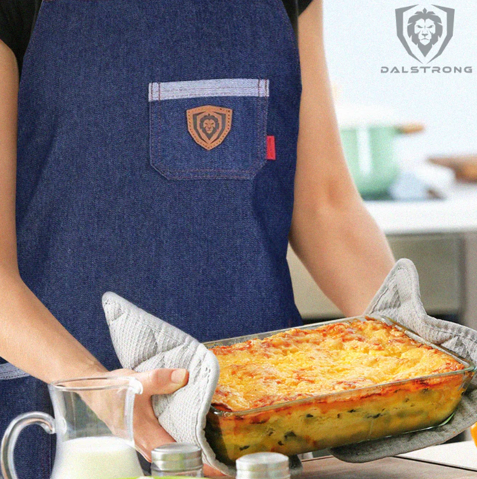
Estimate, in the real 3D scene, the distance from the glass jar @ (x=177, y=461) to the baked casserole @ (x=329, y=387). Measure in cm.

20.9 centimetres

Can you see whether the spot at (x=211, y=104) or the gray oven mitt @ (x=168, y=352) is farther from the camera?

the spot at (x=211, y=104)

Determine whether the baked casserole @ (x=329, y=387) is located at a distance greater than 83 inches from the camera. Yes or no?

no

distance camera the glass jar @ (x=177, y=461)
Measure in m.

1.053 metres

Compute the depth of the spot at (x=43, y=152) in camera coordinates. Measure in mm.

1588 millimetres

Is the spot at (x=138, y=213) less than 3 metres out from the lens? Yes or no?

yes

